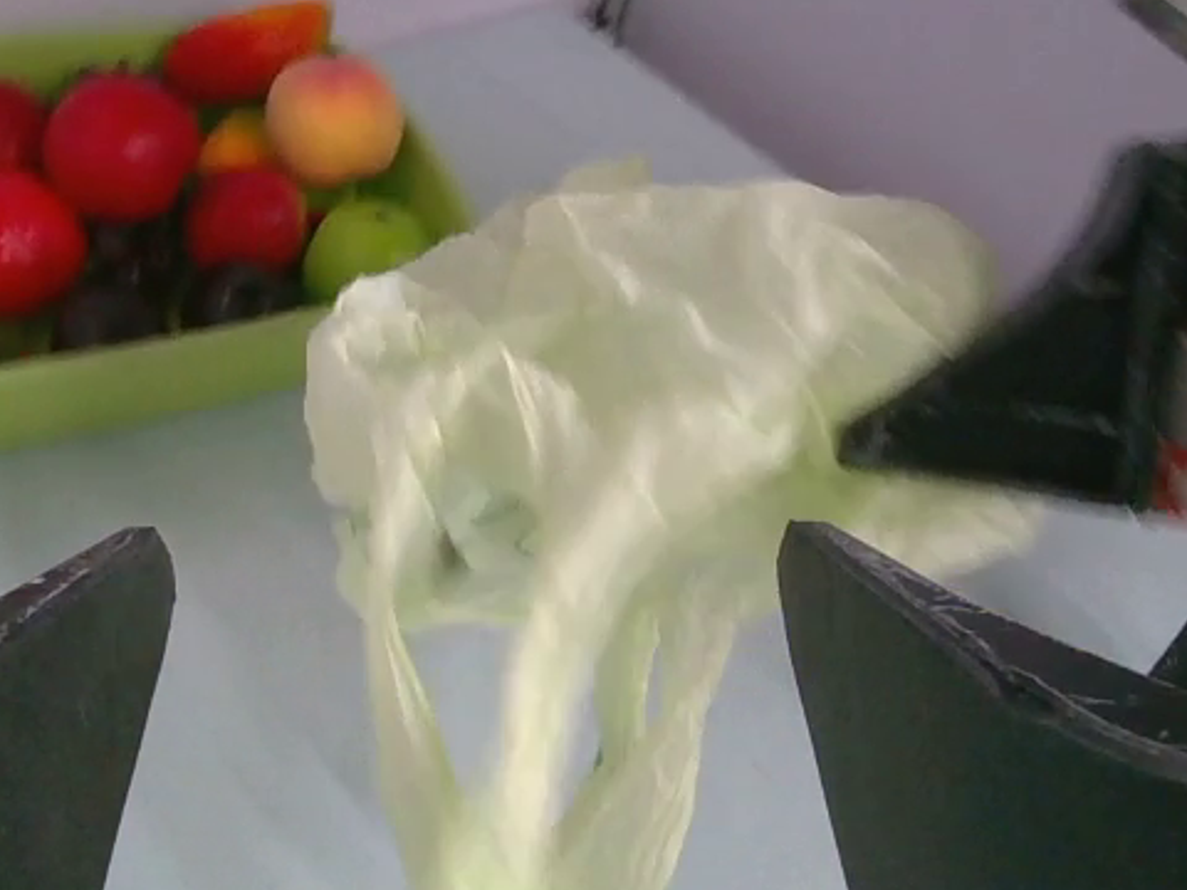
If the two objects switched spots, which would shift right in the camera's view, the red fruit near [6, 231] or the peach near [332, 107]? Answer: the red fruit
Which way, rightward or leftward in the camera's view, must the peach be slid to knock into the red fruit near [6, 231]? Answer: leftward
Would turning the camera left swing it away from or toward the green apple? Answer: toward
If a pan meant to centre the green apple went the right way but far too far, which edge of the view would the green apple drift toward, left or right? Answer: right
